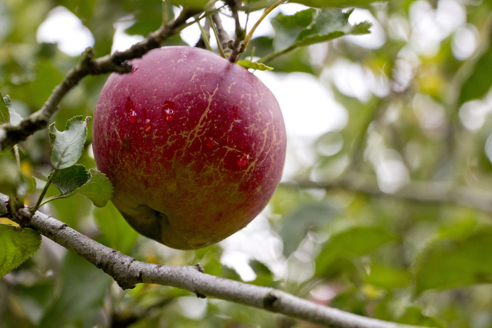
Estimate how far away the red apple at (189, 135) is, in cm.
61.3
